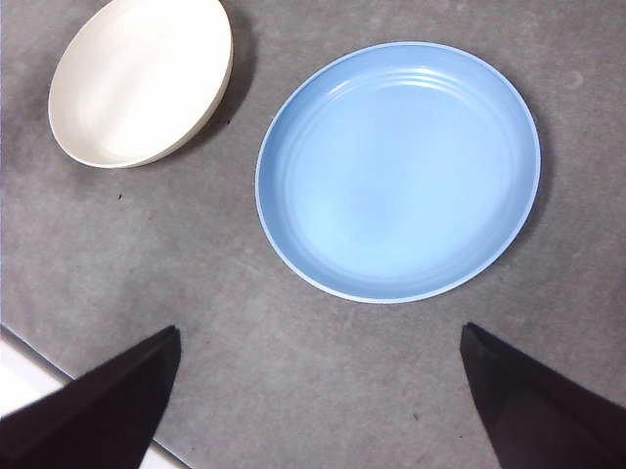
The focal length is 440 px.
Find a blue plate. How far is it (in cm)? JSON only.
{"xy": [398, 171], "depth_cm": 33.2}
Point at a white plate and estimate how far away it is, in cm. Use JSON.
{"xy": [142, 80], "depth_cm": 43.4}
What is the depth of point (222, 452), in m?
0.312
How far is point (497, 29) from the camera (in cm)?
34.8
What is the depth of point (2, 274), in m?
0.419
